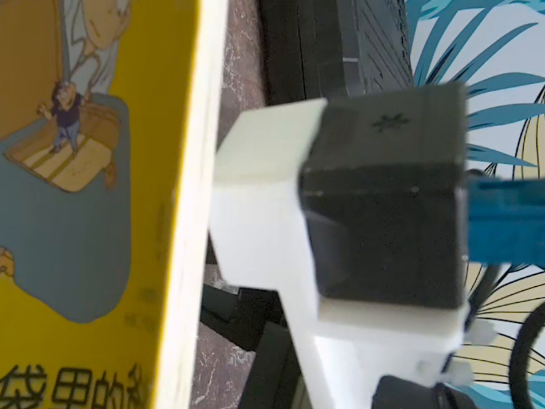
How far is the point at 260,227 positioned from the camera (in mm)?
93

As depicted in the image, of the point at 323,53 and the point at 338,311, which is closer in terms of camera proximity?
the point at 338,311

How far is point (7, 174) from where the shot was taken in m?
0.112

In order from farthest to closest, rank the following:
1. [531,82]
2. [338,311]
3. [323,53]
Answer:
[531,82] > [323,53] > [338,311]

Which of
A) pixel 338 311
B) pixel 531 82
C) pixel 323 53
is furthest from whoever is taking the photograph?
pixel 531 82

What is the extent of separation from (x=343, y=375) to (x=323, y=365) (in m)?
0.012

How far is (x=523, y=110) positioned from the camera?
74.1cm

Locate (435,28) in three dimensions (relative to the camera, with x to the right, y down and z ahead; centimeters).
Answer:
(22.6, -24.3, 78.7)

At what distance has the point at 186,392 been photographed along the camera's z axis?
0.262 ft

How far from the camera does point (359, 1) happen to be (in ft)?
1.413

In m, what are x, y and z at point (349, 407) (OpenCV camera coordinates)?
(0.019, 0.051, 0.127)

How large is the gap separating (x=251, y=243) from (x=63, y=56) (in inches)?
3.05

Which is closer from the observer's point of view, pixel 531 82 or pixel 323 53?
pixel 323 53

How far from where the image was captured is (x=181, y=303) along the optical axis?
3.19 inches

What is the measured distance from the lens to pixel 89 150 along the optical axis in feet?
0.359

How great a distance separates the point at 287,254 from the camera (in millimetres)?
96

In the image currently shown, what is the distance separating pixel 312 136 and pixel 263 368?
0.249ft

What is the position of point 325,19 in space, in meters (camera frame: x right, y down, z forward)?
(0.036, -0.138, 0.397)

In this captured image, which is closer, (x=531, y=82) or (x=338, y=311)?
(x=338, y=311)

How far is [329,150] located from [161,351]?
47 mm

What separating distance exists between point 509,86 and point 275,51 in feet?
1.490

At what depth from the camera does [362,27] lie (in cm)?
42.5

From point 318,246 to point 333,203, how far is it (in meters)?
0.010
